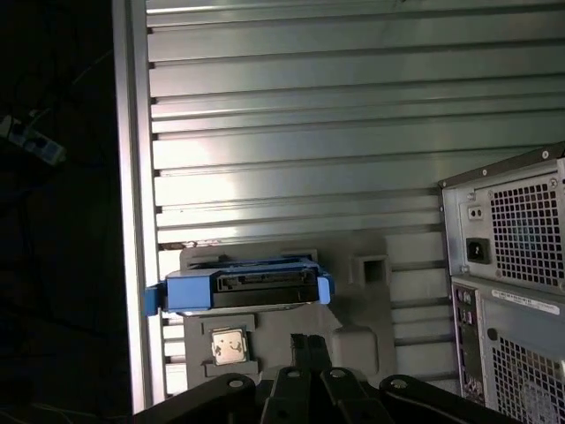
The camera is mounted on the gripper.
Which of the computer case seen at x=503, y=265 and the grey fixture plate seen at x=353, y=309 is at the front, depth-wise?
computer case
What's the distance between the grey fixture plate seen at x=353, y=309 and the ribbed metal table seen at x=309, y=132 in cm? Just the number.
19.6
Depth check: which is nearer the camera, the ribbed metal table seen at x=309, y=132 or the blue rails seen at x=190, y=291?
blue rails
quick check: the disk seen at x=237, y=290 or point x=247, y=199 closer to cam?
disk seen at x=237, y=290
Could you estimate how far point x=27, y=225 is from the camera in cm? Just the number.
117.8
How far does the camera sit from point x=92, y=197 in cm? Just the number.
119.7
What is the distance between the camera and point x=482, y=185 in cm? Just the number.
31.9
